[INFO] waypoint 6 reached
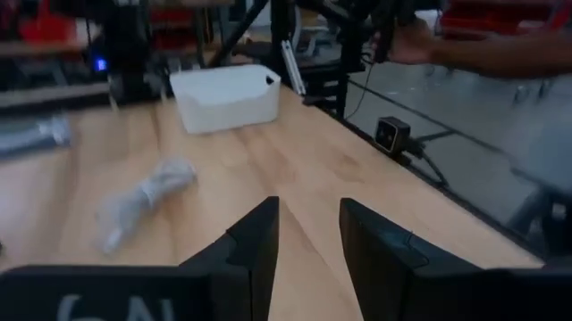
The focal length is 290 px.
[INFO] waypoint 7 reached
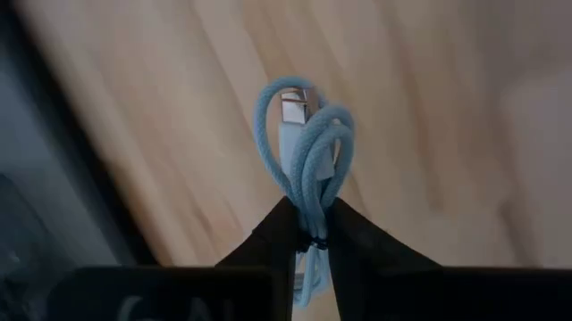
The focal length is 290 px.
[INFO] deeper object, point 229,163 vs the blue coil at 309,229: Point 229,163.
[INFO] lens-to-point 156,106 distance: 6.8 inches.
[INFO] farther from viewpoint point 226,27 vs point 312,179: Point 226,27.
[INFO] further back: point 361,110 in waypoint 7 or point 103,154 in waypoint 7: Point 103,154 in waypoint 7.
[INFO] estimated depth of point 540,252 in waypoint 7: 5.0 inches.
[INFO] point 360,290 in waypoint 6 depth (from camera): 3.4 inches.
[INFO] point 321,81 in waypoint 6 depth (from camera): 32.5 inches.
